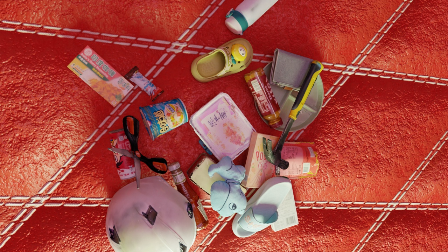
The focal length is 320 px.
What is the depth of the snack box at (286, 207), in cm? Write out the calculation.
Edge pixels: (291, 184), (298, 223)
Real size ≈ 12.7 cm
Apparent size = √((298 − 291)² + (223 − 184)²) = 40 px
Depth = focal length × real size / apparent size = 320 × 12.7 / 40 = 101.6 cm
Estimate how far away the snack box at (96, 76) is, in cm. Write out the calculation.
Edge pixels: (77, 55), (124, 97)
Real size ≈ 16.6 cm
Apparent size = √((124 − 77)² + (97 − 55)²) = 63 px
Depth = focal length × real size / apparent size = 320 × 16.6 / 63 = 84.3 cm
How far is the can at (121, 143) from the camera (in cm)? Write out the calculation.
Edge pixels: (117, 129), (128, 179)
Real size ≈ 13.7 cm
Apparent size = √((128 − 117)² + (179 − 129)²) = 51 px
Depth = focal length × real size / apparent size = 320 × 13.7 / 51 = 86.0 cm
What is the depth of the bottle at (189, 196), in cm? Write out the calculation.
Edge pixels: (172, 163), (204, 227)
Real size ≈ 20.6 cm
Apparent size = √((204 − 172)² + (227 − 163)²) = 72 px
Depth = focal length × real size / apparent size = 320 × 20.6 / 72 = 91.6 cm
